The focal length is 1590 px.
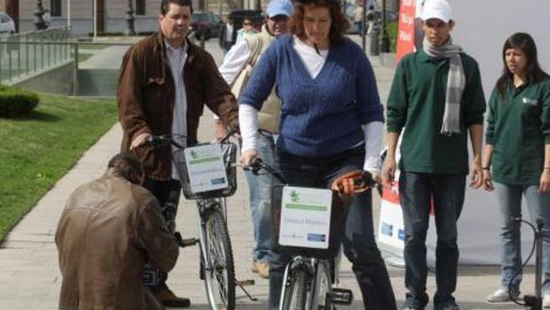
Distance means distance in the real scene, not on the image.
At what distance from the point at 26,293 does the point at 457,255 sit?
8.47 feet

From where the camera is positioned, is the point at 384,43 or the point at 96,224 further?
the point at 384,43

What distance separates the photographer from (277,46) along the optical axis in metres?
7.05

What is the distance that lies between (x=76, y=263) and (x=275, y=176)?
3.80ft

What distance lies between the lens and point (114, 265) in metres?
7.36

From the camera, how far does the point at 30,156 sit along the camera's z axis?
59.6 feet

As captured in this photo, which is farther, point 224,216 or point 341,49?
point 224,216

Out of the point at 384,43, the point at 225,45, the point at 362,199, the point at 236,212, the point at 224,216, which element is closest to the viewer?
the point at 362,199

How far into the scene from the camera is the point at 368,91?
7.04 metres

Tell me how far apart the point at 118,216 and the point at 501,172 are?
291 cm

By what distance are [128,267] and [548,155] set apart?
114 inches

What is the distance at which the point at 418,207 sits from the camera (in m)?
8.72

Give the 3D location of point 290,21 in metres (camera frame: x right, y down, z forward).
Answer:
(0.07, -0.59, 7.06)

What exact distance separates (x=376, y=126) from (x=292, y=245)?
72 centimetres

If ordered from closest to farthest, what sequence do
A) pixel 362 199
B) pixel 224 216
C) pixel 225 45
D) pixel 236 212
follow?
pixel 362 199 → pixel 224 216 → pixel 236 212 → pixel 225 45

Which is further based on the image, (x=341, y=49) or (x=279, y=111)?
(x=279, y=111)

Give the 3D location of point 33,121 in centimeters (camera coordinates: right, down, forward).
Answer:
(-347, -48, 2287)

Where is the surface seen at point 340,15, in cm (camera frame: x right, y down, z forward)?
(29, -61, 695)

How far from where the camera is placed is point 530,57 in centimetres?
918

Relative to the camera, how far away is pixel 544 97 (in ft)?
30.1

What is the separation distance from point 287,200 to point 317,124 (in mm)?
484

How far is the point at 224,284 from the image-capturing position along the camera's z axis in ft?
27.8

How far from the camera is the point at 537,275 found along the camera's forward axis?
30.2 ft
